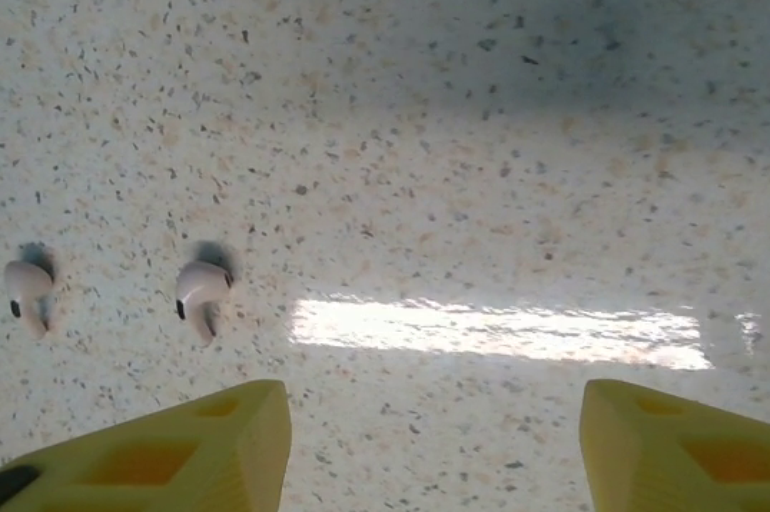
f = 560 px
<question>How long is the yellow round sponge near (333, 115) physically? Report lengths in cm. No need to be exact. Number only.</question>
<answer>No yellow round sponge visible.</answer>
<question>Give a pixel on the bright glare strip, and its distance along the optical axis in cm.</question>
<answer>(495, 331), 17 cm</answer>
